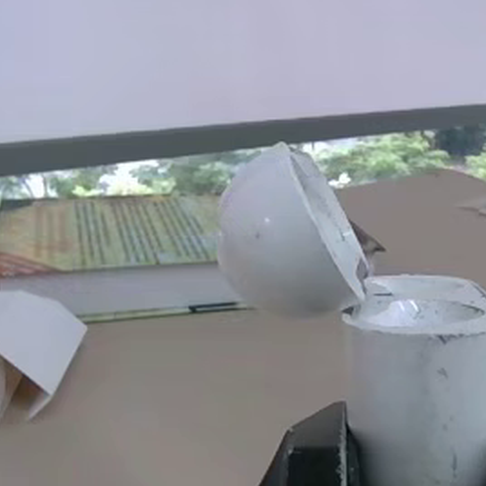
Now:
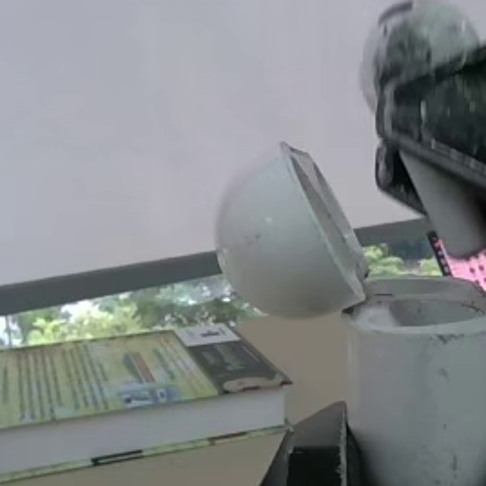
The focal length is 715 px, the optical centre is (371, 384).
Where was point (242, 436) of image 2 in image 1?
hidden
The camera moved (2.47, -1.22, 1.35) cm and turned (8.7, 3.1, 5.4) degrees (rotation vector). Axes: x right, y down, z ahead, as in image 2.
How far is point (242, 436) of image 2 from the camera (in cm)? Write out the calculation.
Same point in image 1: hidden, so can't triangulate
Estimated depth ≈ 39.7 cm
